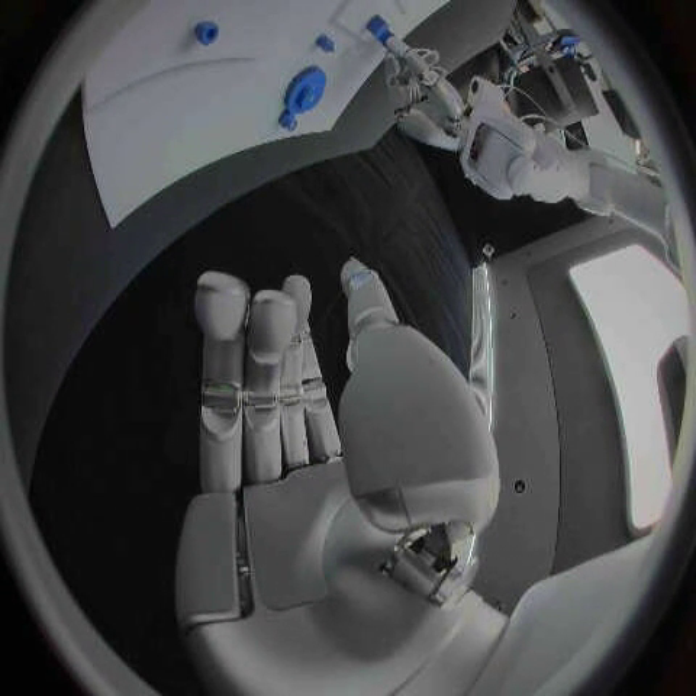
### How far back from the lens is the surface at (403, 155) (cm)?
158.8 cm

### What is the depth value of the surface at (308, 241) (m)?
0.755 m

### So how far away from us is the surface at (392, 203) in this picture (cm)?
124.7 cm

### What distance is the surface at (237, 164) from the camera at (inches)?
8.4 in

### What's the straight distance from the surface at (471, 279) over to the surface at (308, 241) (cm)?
326.2 cm

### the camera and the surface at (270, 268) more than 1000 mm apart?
no

